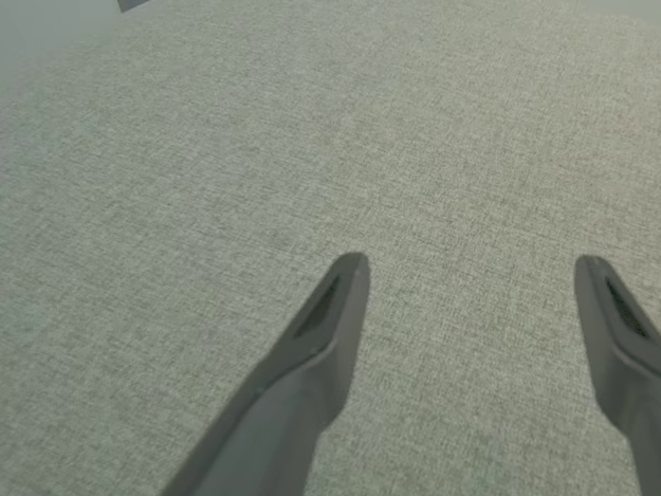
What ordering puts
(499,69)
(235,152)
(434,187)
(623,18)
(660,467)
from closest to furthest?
1. (660,467)
2. (434,187)
3. (235,152)
4. (499,69)
5. (623,18)

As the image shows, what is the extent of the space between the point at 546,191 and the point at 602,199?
2.4 centimetres

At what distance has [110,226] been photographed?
206 mm

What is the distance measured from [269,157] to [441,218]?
3.04 inches

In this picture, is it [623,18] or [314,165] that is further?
[623,18]

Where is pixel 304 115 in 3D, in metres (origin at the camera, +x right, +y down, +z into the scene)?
(-0.011, -0.060, 0.243)

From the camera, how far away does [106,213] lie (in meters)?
0.211

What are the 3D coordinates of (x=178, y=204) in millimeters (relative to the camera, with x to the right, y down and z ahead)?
(-55, -16, 210)

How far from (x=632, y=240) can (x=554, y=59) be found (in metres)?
0.142

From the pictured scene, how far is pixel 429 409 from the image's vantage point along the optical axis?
150mm

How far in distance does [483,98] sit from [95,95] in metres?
0.183

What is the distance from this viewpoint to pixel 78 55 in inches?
11.88

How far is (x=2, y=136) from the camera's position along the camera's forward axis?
0.820ft

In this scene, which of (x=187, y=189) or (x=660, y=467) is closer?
(x=660, y=467)

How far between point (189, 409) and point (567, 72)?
0.245 m

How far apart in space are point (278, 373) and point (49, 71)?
27.1 cm

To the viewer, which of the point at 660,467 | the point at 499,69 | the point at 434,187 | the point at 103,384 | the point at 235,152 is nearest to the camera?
the point at 660,467

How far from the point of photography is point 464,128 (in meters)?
0.230

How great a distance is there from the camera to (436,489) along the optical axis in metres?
0.137

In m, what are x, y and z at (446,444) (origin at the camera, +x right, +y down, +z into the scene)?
(0.033, 0.056, 0.143)

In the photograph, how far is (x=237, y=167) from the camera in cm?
22.1

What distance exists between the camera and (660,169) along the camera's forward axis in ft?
0.671

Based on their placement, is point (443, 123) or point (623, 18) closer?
point (443, 123)
